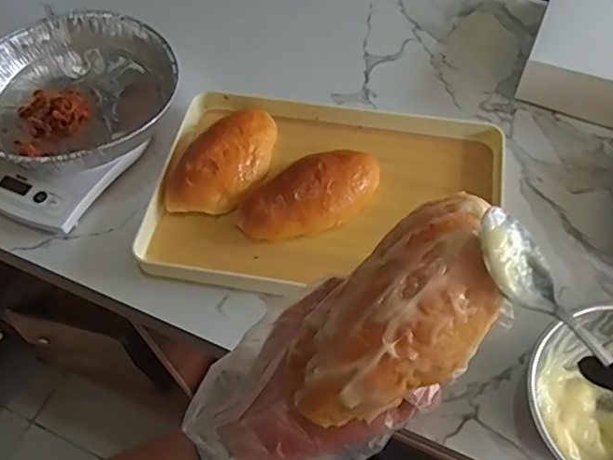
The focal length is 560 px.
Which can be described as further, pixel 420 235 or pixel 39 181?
pixel 39 181

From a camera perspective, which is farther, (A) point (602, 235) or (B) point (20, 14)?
(B) point (20, 14)

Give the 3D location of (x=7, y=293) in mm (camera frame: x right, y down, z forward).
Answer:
(-591, 125, 1111)

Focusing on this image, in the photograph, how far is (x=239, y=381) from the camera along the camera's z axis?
12.82 inches

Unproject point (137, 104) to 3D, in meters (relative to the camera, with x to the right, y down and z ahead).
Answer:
(-0.200, -0.149, 0.666)

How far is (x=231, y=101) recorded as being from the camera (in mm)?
654

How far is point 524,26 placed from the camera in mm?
723

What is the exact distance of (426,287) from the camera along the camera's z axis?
0.28m

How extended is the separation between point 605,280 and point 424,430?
0.23 m

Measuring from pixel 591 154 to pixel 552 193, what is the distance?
7.7 cm

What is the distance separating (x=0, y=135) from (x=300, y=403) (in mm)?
490

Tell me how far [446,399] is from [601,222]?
0.25 meters

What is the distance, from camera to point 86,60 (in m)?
0.68

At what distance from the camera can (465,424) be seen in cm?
47.1

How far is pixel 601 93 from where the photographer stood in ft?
2.01

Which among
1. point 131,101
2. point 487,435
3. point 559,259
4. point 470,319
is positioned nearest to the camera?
point 470,319

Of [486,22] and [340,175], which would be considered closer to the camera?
[340,175]

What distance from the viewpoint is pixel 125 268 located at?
56.7 centimetres

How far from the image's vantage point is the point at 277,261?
1.832 feet

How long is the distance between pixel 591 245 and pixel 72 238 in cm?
53.0

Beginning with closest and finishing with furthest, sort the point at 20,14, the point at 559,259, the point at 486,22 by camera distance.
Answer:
the point at 559,259 → the point at 486,22 → the point at 20,14

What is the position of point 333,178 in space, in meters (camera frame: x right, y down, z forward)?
(0.026, -0.051, 0.554)

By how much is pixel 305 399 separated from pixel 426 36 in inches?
22.49
